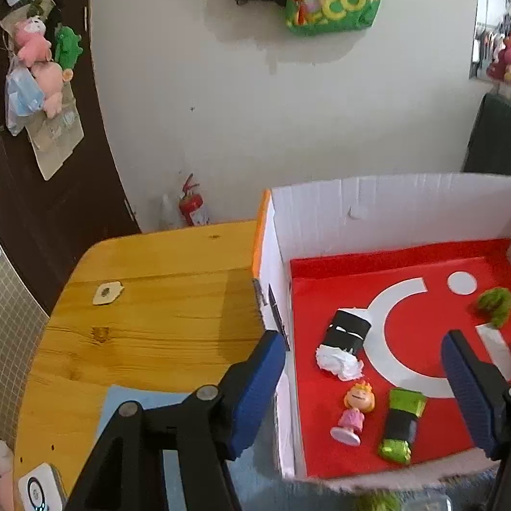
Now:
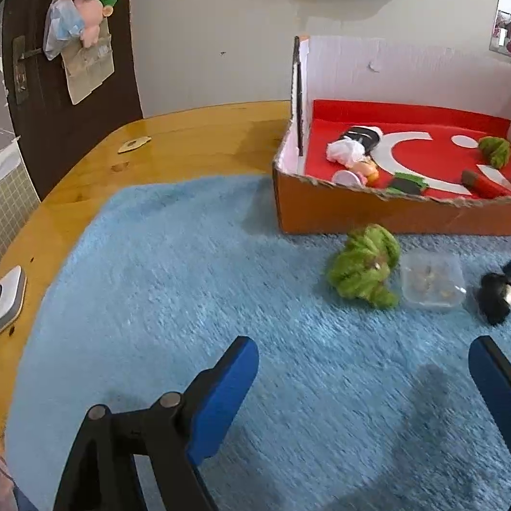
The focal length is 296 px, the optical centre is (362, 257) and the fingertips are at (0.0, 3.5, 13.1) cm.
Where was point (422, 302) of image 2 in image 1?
out of view
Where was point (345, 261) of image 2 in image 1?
out of view
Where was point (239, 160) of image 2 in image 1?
[224, 354]
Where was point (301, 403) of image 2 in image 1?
out of view
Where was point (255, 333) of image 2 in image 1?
out of view
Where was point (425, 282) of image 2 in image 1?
out of view
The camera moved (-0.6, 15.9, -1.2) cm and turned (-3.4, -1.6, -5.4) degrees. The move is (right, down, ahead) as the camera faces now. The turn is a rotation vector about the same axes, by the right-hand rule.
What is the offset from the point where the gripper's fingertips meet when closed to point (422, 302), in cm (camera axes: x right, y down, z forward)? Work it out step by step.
Same point in image 1: out of view, so can't triangulate
Depth by eye ≈ 14.9 cm
Right of the camera = (x − centre x) × depth ÷ focal length = (422 − 362) × 14.9 ÷ 296 = 3.0 cm
Down from the camera = (y − centre y) × depth ÷ focal length = (302 − 257) × 14.9 ÷ 296 = 2.3 cm
From the fingertips = (right, down, depth) − fingertips = (3.0, 2.3, 14.9) − (0.0, 3.5, 13.1) = (3.0, -1.2, 1.8) cm
Between the fingers? no
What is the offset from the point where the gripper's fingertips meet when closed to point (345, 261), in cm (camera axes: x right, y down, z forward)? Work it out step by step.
Same point in image 1: out of view, so can't triangulate
Depth by eye ≈ 14.4 cm
Right of the camera = (x − centre x) × depth ÷ focal length = (345 − 362) × 14.4 ÷ 296 = -0.8 cm
Down from the camera = (y − centre y) × depth ÷ focal length = (261 − 257) × 14.4 ÷ 296 = 0.2 cm
From the fingertips = (right, down, depth) − fingertips = (-0.8, 0.2, 14.4) − (0.0, 3.5, 13.1) = (-0.8, -3.3, 1.3) cm
Between the fingers? no
